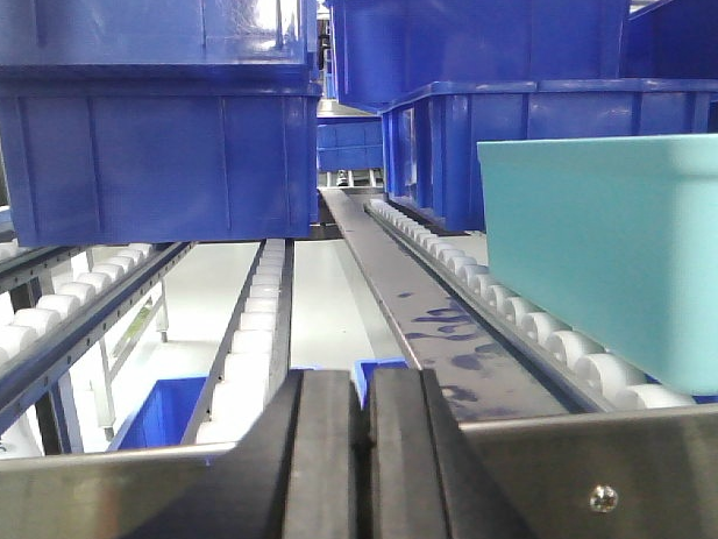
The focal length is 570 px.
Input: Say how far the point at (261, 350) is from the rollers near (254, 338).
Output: 25 millimetres.
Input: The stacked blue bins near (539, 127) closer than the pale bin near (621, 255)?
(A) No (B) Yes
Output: (A) No
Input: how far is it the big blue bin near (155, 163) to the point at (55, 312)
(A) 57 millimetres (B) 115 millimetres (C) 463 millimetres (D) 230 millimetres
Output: (D) 230 millimetres
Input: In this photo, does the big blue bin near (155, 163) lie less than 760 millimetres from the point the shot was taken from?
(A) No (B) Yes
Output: (B) Yes
